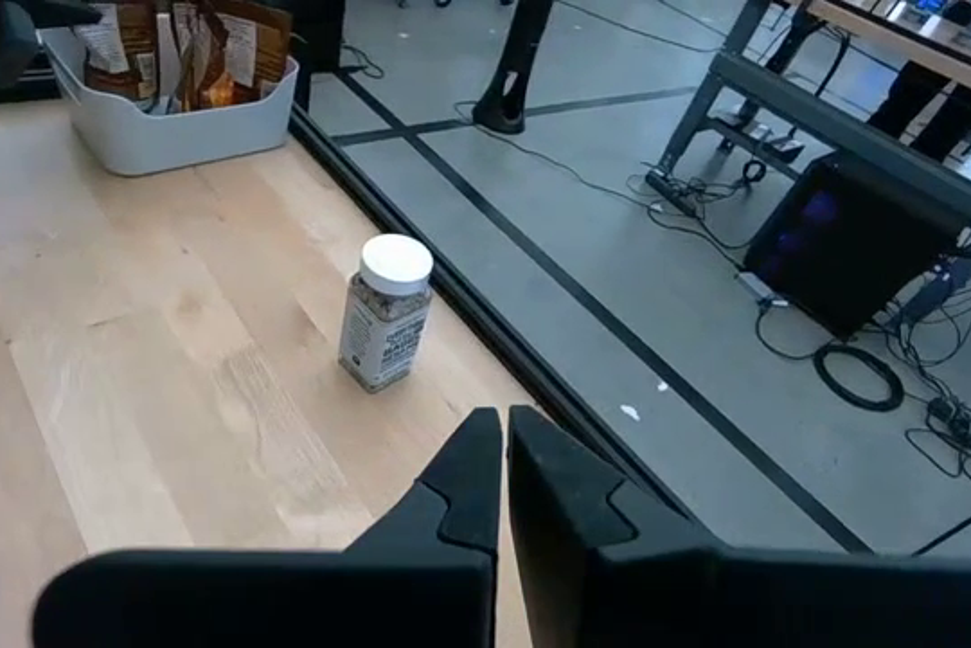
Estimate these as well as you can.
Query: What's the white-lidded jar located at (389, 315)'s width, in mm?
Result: roughly 52 mm
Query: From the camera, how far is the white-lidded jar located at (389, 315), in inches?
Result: roughly 14.4 in
